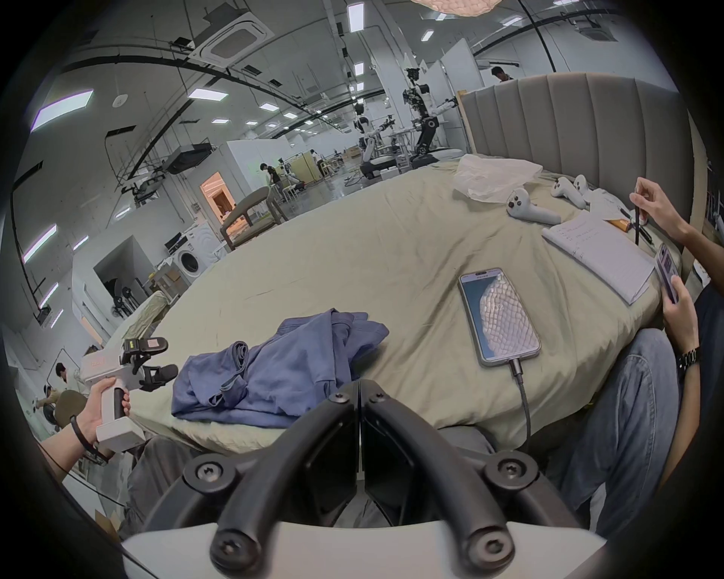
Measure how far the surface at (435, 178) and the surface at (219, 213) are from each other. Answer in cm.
around 856.1cm
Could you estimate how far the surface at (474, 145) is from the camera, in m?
around 0.900m
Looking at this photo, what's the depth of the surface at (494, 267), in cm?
around 29.7cm
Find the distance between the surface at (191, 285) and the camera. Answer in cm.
around 114.5cm
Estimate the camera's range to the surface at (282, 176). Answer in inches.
around 253.8in
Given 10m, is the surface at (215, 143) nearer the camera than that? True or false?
true
